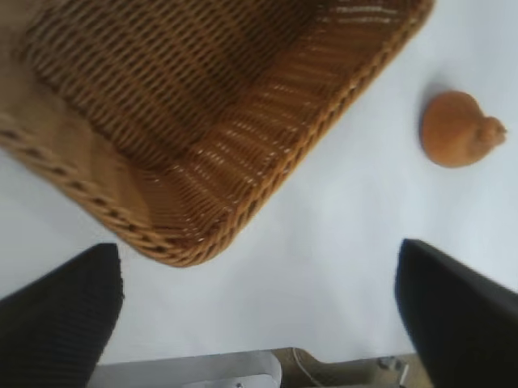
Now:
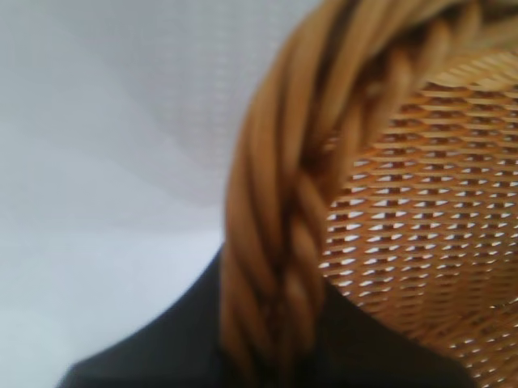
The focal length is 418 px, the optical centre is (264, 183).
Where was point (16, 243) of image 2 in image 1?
out of view
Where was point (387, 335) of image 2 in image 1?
on the gripper
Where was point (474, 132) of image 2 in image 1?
out of view
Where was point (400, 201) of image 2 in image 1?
out of view
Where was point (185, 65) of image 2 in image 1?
out of view
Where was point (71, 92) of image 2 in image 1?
out of view
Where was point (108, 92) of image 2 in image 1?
out of view
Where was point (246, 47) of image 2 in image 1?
out of view
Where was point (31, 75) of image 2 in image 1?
out of view
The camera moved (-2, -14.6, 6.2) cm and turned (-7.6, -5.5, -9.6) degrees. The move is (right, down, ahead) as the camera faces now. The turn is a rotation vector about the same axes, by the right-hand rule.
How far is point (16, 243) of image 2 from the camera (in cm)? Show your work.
Match in image 1: out of view, so can't triangulate
Depth by eye: about 19.2 cm
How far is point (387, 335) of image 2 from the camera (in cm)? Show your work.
Match in image 1: it moves with the camera, so can't triangulate
Depth by eye: about 7.0 cm
